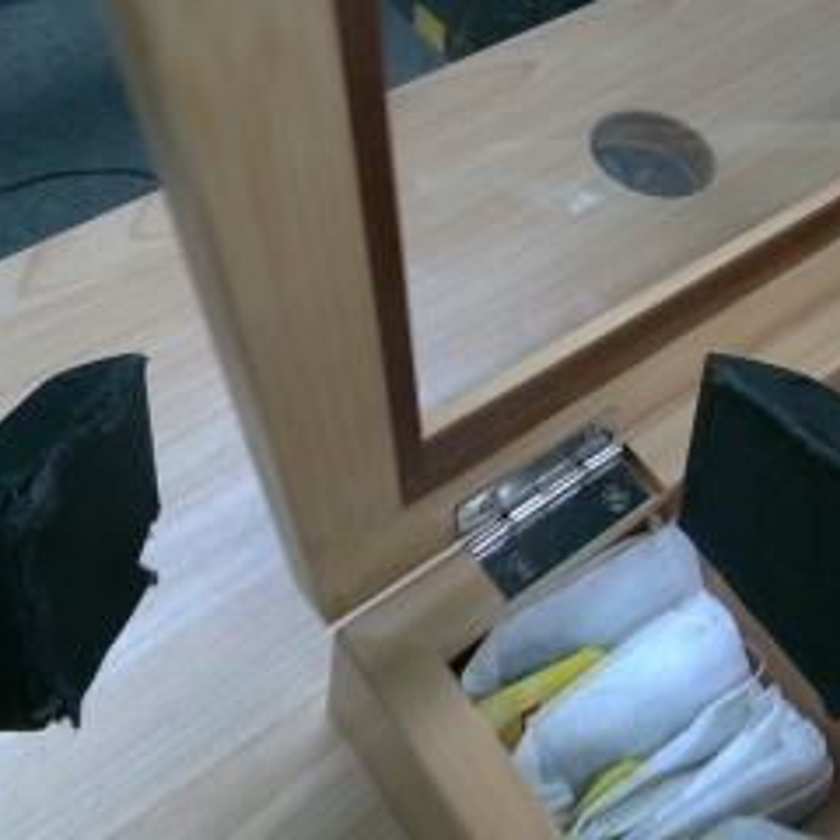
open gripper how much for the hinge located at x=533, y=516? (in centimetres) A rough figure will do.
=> approximately 2 centimetres
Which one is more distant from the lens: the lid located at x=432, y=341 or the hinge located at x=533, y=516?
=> the lid
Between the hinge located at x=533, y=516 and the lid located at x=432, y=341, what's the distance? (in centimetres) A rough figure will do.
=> approximately 12 centimetres
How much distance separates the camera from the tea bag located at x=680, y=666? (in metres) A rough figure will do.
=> approximately 0.15 metres
